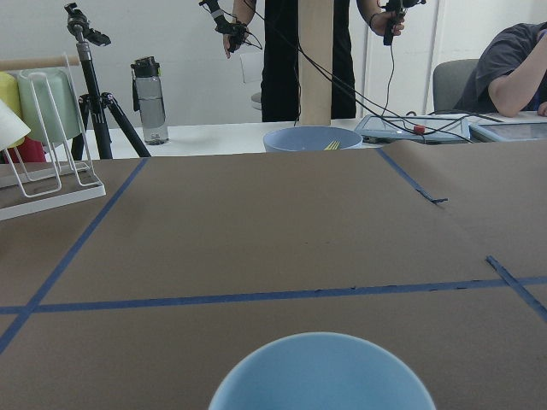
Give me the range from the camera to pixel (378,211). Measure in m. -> 0.467
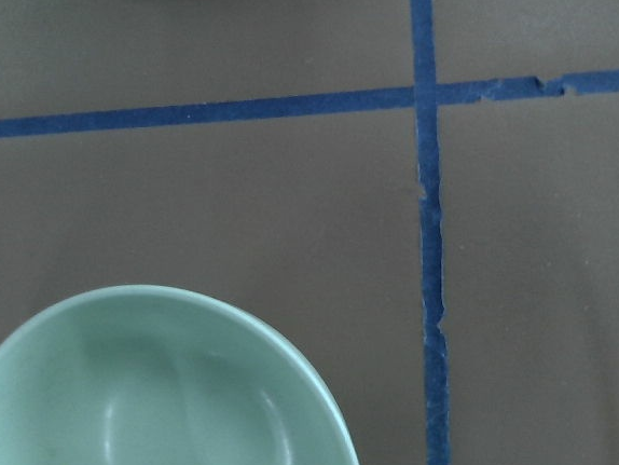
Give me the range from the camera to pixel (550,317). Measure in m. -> 0.208
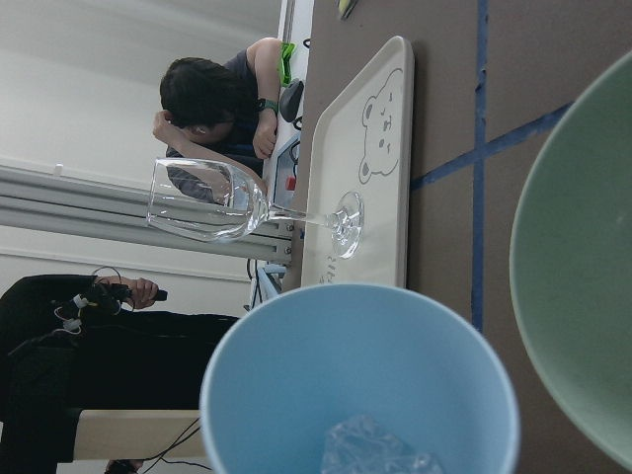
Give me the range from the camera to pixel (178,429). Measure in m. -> 1.118
